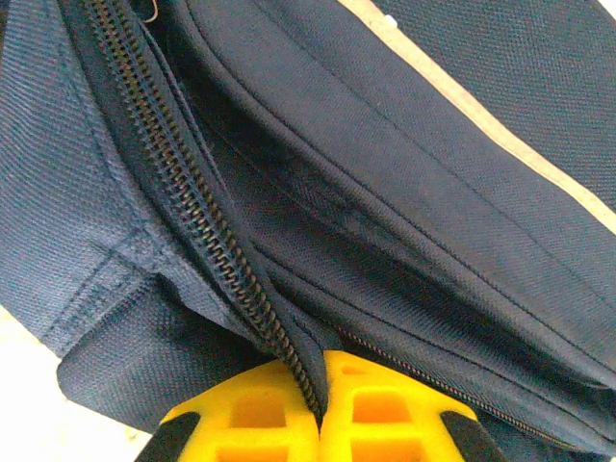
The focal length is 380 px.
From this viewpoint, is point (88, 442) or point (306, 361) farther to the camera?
point (88, 442)

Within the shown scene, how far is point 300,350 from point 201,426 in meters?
0.021

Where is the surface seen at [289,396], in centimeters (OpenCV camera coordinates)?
(-0.3, 3.1, 7.0)

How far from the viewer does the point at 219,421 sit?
6.2cm

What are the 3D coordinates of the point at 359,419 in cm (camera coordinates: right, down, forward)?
(1.0, 3.6, 7.2)

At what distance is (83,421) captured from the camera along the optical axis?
0.163 m

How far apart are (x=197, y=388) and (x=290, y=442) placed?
4.0 centimetres

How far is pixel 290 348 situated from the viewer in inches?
2.70

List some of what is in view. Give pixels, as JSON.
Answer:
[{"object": "zipper", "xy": [183, 183]}]

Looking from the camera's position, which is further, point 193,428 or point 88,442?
point 88,442

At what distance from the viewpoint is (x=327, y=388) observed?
0.231 ft

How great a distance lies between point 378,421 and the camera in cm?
7.1

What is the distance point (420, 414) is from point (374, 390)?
1.0cm

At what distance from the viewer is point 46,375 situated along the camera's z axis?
15.8cm

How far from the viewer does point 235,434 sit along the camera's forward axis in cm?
5.9

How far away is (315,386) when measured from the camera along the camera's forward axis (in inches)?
2.79
